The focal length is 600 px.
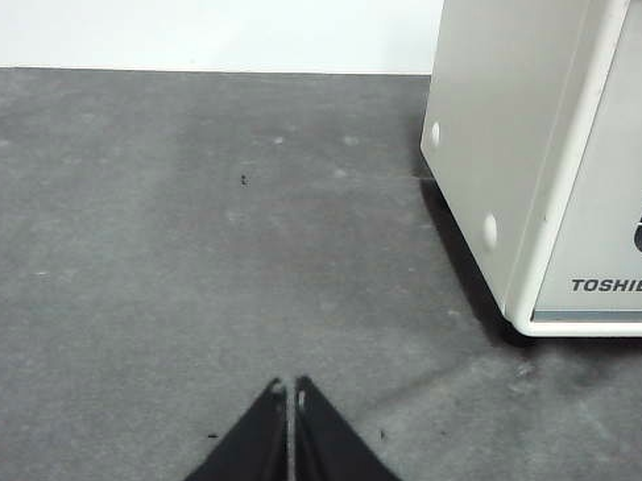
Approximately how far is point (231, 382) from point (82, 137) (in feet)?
1.09

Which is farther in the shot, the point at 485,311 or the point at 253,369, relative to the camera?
the point at 485,311

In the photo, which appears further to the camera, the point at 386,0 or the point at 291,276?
the point at 386,0

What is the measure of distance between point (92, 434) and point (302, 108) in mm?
421

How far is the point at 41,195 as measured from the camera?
427mm

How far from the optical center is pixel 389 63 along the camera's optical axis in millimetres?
713

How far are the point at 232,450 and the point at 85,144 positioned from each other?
0.47m

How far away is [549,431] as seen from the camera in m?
0.26

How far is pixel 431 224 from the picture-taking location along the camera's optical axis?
417 mm

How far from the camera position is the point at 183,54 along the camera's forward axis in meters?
0.69

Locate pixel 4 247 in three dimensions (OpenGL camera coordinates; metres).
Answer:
(-0.198, -0.004, -0.368)

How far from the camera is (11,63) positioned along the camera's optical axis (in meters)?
0.68

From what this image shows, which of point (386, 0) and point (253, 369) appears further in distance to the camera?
point (386, 0)

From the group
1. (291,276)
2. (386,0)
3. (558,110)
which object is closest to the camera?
(558,110)

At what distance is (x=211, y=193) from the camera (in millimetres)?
442

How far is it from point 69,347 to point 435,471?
18.4 cm

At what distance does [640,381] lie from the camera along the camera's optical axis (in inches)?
11.58

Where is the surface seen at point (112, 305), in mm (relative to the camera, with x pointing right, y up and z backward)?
(-115, -36, -324)

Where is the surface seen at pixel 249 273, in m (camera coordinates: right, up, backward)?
(-0.043, -0.020, -0.357)

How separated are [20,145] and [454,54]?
361 mm

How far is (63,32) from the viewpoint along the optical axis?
66.6 centimetres

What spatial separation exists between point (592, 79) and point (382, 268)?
0.17 m

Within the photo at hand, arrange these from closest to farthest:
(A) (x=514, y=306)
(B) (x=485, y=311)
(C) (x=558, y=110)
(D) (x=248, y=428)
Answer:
(D) (x=248, y=428), (C) (x=558, y=110), (A) (x=514, y=306), (B) (x=485, y=311)
